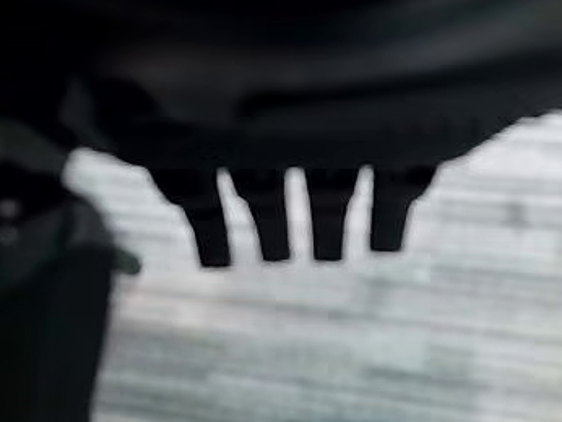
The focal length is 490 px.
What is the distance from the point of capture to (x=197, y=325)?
579mm

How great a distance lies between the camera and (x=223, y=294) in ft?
1.918

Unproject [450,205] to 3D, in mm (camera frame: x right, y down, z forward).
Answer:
(198, -8, 553)

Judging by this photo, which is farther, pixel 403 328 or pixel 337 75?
pixel 403 328

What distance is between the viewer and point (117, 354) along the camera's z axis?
59.1cm

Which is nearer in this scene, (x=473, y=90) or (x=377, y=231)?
(x=473, y=90)

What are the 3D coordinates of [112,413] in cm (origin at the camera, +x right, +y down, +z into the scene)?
(-19.6, 23.7, 56.7)

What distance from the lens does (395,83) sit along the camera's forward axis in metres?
0.054

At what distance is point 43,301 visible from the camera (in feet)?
0.276

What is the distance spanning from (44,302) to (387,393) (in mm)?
478

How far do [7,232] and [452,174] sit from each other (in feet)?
1.801

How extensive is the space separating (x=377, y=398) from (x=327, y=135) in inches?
19.54

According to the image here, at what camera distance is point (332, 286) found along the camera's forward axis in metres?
0.555

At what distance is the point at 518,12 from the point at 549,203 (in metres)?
0.550

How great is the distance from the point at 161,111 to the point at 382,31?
0.086 ft

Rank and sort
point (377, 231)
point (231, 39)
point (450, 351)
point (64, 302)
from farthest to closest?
point (450, 351)
point (377, 231)
point (64, 302)
point (231, 39)

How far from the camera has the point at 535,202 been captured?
528 mm

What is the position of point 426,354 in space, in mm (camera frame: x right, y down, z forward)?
(158, 155, 503)

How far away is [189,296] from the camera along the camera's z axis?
594 millimetres

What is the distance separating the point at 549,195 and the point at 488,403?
0.241 metres

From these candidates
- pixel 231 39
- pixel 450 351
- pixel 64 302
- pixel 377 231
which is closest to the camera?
pixel 231 39

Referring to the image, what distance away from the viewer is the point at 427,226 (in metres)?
0.551
